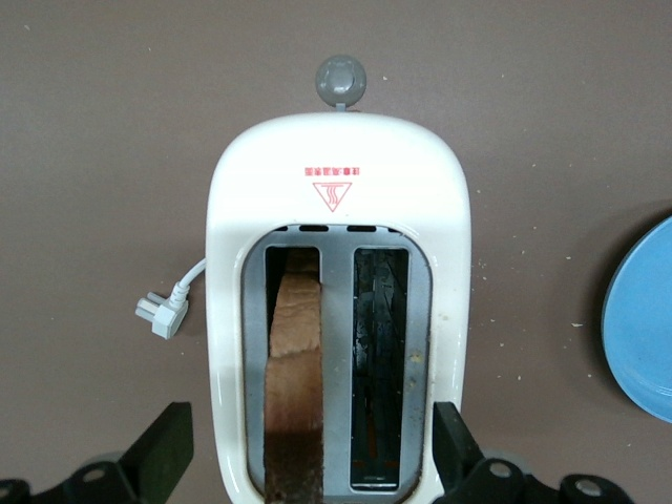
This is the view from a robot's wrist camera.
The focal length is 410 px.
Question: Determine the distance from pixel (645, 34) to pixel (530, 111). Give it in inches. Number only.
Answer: 3.9

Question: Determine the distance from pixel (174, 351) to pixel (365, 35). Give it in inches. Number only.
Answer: 12.3

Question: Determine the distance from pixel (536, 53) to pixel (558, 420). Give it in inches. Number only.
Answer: 12.5

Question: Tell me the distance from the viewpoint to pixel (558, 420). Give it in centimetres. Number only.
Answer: 37.0

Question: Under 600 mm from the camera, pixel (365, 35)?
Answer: Yes.

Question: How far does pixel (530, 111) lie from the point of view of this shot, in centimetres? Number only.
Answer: 32.3

